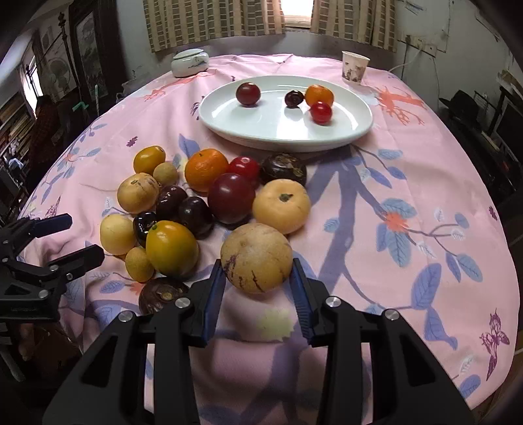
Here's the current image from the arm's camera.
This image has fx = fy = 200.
Prompt: After an up-down flip of the picture, where would the paper cup sit relative to the tan purple-streaked melon: right or left?
Response: right

Prompt: To bring the tan purple-streaked melon horizontally closer to the paper cup, is moving it leftward in the image the wrong way?
Response: yes

Prompt: Suppose the image is mirrored top-to-bottom; is the dark red plum then positioned lower in it than the lidded white ceramic jar?
Response: no

Prompt: After swapping the red tomato at (321,112) with the dark red plum, is the red tomato at (321,112) on the left or right side of the dark red plum, as seen by the camera?
Response: left

Prompt: If a background remover erased everything farther away than the nearer of the tan purple-streaked melon and the red tomato at (321,112), would the tan purple-streaked melon survive?
Response: yes

Prompt: Cutting the photo along a vertical line between the dark red plum and the red tomato at (321,112), which half, left or right, would the dark red plum end up in?
Response: left

